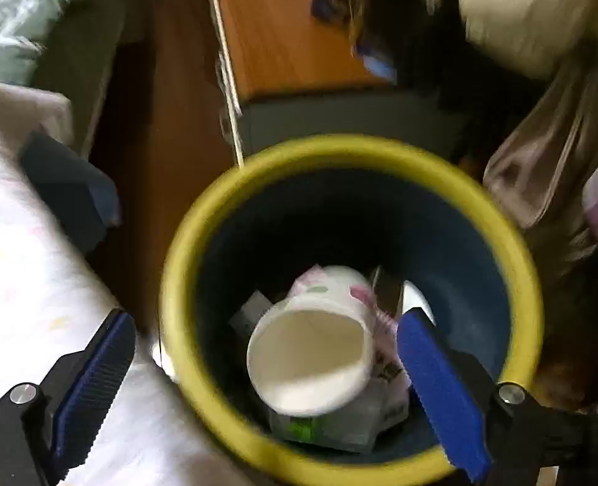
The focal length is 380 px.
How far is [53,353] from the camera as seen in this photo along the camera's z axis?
0.440 feet

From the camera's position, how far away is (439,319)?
1.062ft

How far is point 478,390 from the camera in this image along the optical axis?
0.076 metres

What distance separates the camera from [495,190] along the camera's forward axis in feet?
1.095

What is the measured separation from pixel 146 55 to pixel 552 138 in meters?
1.879

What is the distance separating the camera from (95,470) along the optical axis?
0.367 feet

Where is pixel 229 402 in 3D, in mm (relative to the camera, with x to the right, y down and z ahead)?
(-34, 83, 183)

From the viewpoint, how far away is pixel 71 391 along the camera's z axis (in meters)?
0.070

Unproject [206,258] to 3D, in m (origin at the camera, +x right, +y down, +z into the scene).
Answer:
(-0.059, 0.010, 0.240)

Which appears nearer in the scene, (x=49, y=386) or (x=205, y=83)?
(x=49, y=386)

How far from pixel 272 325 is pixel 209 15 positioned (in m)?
2.191

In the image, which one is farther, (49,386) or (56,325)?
(56,325)

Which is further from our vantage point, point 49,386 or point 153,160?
point 153,160

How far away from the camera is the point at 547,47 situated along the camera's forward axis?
8.45 inches

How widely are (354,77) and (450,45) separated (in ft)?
0.766

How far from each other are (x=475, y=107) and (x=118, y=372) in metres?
0.427

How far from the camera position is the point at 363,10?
508 millimetres

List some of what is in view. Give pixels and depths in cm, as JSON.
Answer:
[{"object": "wooden desk", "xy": [277, 12], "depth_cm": 68.0}, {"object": "paper cup", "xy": [314, 355], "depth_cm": 20.1}, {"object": "bin", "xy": [523, 299], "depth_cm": 22.1}]
